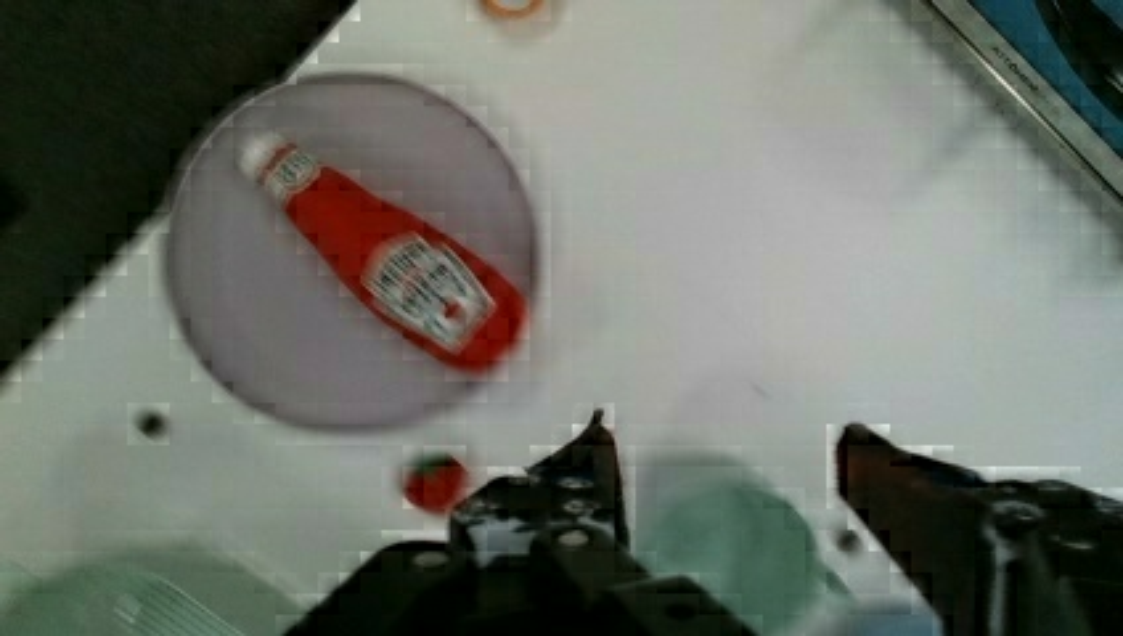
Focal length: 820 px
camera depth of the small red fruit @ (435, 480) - 58.4 cm
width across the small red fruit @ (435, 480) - 4.5 cm
